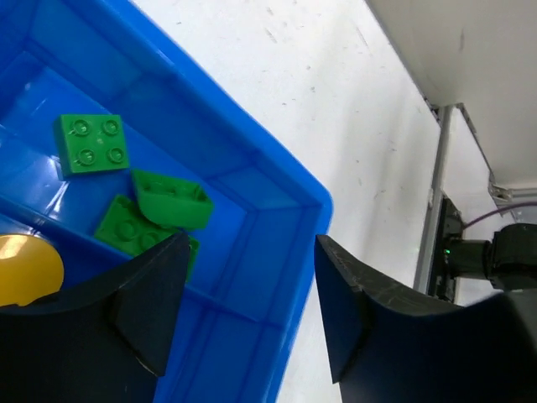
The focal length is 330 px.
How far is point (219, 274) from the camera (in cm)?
25.0
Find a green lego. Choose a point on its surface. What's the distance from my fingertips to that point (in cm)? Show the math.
Where the fingertips would meet: pixel (250, 241), depth ≈ 14.9 cm
Green lego: pixel (90, 140), depth ≈ 18.0 cm
Forward = object depth - fingertip depth = 18.0 - 14.9 = 3.1 cm
Right of the fingertips ≈ -8.9 cm
Down from the fingertips ≈ -5.2 cm
Total distance = sqrt(forward^2 + right^2 + down^2) = sqrt(3.1^2 + (-8.9)^2 + (-5.2)^2) = 10.8 cm
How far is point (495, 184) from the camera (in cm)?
77.6
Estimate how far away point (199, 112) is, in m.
0.17
